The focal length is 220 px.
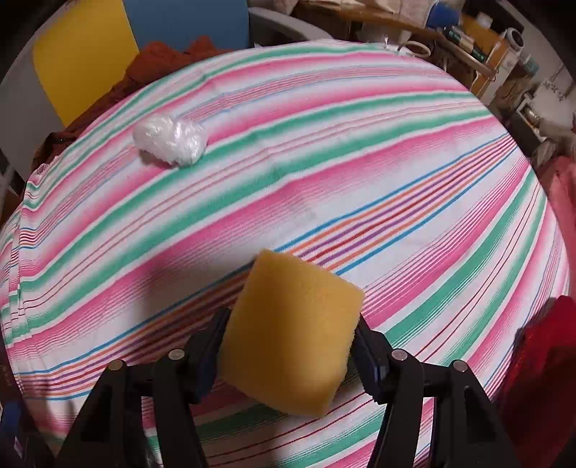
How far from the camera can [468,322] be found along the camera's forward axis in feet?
0.387

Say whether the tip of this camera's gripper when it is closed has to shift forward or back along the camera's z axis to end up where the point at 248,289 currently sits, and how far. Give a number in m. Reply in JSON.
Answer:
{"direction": "back", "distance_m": 0.031}

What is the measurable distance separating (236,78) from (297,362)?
0.272 metres

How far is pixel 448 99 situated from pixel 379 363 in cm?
36.5

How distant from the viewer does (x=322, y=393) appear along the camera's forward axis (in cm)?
7.7

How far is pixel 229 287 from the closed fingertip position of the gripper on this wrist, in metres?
0.039

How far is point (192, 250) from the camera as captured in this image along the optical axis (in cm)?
13.7

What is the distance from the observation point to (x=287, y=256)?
104 mm

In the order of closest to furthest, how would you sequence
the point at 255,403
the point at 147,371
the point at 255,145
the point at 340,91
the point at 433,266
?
1. the point at 147,371
2. the point at 255,403
3. the point at 433,266
4. the point at 255,145
5. the point at 340,91

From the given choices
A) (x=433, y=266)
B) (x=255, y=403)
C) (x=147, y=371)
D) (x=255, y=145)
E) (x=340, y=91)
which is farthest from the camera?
(x=340, y=91)

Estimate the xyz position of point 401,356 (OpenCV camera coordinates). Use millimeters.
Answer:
(45, 41, 72)

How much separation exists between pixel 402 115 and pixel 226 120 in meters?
0.182

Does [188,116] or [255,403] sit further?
[188,116]

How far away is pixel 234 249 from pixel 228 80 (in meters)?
0.203

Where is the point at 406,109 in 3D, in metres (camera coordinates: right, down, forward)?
(0.135, -0.160, 0.185)

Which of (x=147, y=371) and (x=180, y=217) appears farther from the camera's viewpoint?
(x=180, y=217)

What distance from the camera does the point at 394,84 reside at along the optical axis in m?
0.201

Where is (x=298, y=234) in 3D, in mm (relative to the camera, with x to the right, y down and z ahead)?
(7, -11, 140)

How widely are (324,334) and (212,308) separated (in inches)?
2.89

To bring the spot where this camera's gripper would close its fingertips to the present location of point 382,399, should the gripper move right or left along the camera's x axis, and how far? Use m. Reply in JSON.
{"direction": "right", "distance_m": 0.035}

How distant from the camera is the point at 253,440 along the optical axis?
0.099 metres

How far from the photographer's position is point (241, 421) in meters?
0.103

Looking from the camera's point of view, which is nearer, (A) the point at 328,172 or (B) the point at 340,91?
(A) the point at 328,172

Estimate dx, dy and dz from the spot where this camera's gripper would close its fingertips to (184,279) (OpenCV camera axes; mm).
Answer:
(-67, -19, 2)

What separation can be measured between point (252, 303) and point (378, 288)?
0.080 metres

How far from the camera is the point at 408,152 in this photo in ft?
0.538

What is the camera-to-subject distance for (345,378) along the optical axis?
0.112m
